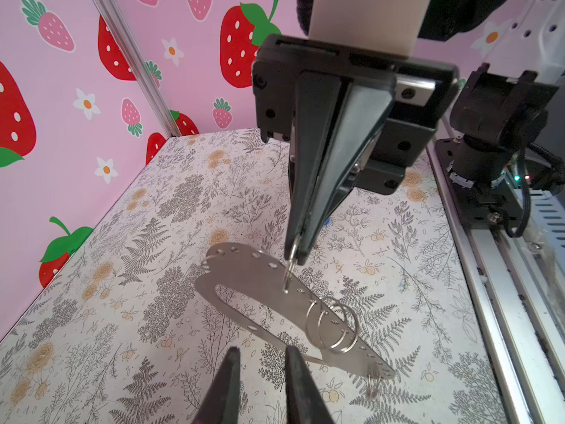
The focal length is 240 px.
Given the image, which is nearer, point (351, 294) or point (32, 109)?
point (351, 294)

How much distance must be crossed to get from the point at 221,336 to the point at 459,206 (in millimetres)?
387

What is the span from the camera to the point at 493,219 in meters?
0.349

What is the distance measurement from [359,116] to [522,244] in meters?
0.354

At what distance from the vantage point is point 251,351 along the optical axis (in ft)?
0.968

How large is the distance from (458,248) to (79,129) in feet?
2.579

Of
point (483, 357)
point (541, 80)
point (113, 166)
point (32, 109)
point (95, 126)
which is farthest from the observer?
point (113, 166)

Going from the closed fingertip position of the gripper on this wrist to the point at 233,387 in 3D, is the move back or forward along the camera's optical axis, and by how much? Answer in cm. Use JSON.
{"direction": "back", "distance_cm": 2.1}

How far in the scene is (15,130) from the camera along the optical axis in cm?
42.5

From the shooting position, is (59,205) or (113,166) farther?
(113,166)

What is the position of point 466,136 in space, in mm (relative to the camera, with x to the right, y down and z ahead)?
(269, -103, 378)

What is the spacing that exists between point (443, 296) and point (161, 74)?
0.845 meters

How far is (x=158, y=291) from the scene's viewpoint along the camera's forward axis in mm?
380

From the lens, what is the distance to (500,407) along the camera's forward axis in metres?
0.231

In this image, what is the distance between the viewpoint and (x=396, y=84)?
0.120 m

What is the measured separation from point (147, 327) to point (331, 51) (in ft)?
1.301

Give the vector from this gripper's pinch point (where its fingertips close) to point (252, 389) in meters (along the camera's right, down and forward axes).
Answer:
(-0.028, 0.139, 0.176)

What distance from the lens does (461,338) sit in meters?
0.273

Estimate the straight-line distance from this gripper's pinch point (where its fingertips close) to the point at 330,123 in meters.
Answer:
0.105

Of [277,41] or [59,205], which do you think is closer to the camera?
[277,41]

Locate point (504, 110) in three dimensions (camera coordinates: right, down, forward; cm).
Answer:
(26.1, -11.1, 30.9)

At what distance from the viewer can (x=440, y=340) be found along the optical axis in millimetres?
273

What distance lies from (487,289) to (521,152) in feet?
0.599

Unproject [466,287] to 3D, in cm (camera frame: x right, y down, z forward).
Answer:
(22.5, 8.8, 30.7)

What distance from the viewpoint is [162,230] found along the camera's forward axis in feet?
1.568

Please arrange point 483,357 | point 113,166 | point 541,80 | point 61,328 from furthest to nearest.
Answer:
point 113,166, point 61,328, point 541,80, point 483,357

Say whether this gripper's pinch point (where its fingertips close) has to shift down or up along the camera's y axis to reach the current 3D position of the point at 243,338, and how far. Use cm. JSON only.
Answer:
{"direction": "down", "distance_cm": 10.4}
